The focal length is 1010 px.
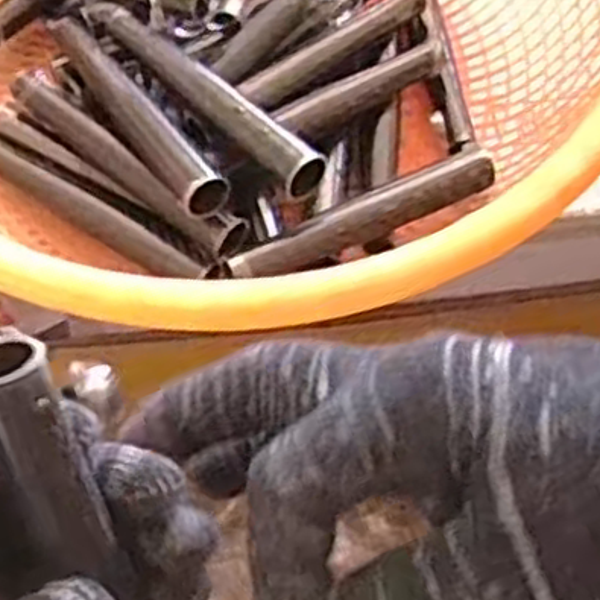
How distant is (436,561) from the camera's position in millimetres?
229

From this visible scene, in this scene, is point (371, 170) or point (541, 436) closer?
point (541, 436)

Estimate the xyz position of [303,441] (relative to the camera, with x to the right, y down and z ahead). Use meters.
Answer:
(0.001, 0.034, 0.240)

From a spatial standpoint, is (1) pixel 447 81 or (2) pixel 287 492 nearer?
(2) pixel 287 492

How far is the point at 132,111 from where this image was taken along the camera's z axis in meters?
0.518

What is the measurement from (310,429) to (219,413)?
0.044 m

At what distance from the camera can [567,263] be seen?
59.6 cm

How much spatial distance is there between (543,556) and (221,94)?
330 millimetres

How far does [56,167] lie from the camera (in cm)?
53.4

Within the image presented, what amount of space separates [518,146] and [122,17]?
0.219 metres

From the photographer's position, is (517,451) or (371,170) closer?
(517,451)

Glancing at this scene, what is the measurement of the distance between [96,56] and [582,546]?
1.305 feet

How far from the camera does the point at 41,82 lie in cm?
53.4

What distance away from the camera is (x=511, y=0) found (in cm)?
58.3

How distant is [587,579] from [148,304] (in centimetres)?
21.7

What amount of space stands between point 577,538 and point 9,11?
0.479m

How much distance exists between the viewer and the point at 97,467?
242mm

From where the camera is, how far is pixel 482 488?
8.98 inches

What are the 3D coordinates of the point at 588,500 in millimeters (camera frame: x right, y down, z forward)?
(62, 43, 220)

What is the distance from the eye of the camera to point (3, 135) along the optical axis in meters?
0.544

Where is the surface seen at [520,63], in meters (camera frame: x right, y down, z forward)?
(0.120, -0.128, 0.570)
